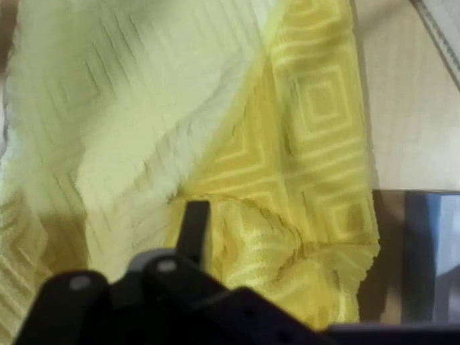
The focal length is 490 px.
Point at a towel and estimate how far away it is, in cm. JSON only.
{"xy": [185, 82], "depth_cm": 32.9}
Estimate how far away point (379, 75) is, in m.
0.348
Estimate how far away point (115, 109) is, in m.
0.328
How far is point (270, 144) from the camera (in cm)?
32.0
